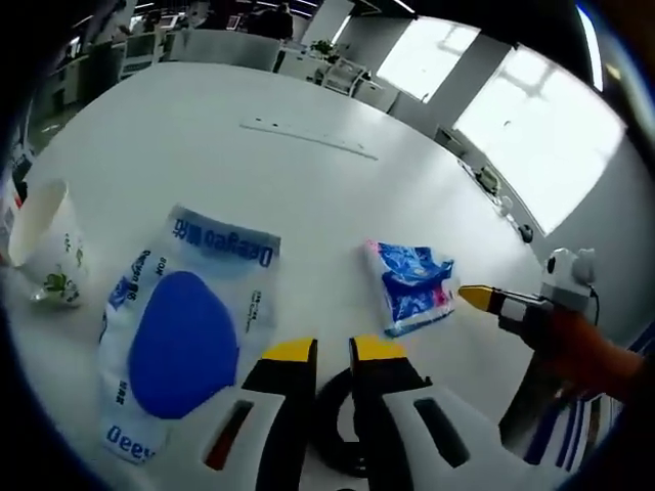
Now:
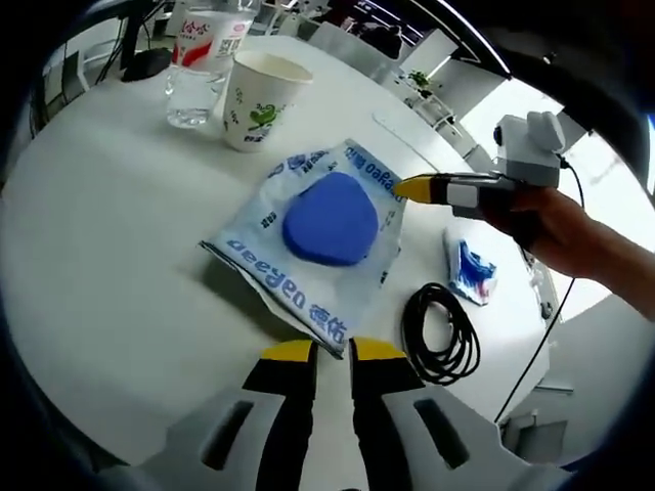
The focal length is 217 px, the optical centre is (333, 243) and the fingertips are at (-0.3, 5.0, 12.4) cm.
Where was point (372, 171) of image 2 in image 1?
[213, 241]
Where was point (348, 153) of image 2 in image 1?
[179, 231]
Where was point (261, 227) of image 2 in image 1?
[119, 405]
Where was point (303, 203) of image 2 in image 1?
[139, 352]
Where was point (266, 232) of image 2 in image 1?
[126, 406]
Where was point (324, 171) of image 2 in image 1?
[154, 281]
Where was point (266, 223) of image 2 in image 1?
[121, 399]
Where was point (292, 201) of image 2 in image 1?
[131, 353]
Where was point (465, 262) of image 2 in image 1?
[400, 289]
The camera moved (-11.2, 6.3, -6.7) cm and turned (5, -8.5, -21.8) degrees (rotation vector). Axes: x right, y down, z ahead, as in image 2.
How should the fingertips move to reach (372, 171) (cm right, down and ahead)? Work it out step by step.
Same point in image 1: (213, 241)
Lens distortion: too large to triangulate
Estimated depth: about 23.6 cm
Right of the camera: about 4.4 cm
Down from the camera: about -8.3 cm
Offset = (right, down, depth) - fingertips = (4.4, -8.3, 23.6) - (-0.3, 5.0, 12.4) = (4.7, -13.3, 11.2) cm
Between the fingers? no
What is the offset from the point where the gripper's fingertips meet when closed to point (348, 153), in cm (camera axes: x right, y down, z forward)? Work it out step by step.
Same point in image 1: (179, 231)
Lens distortion: too large to triangulate
Estimated depth: about 23.3 cm
Right of the camera: about 1.7 cm
Down from the camera: about -10.3 cm
Offset = (right, down, depth) - fingertips = (1.7, -10.3, 23.3) - (-0.3, 5.0, 12.4) = (2.0, -15.3, 10.9) cm
Between the fingers? no
